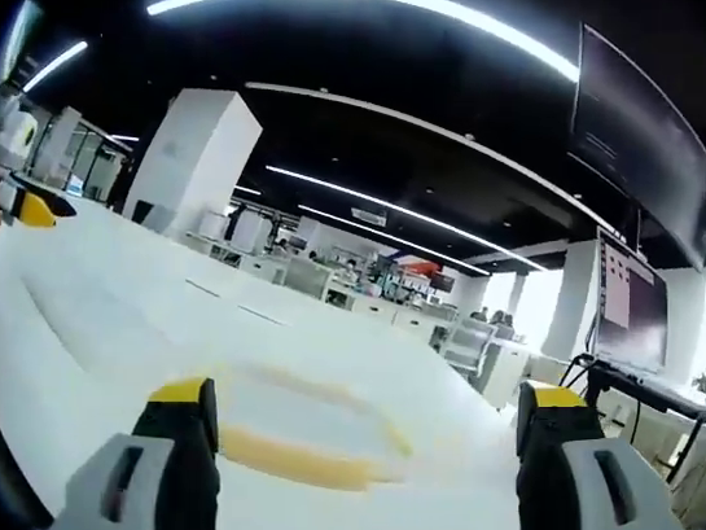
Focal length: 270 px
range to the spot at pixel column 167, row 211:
5.5 ft
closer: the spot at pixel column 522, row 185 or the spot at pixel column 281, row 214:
The spot at pixel column 522, row 185
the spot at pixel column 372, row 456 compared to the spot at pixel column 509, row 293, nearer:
The spot at pixel column 372, row 456
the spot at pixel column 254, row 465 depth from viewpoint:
0.5 ft
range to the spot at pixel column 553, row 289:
13.2 ft
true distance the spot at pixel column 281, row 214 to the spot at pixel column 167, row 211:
11.2 ft
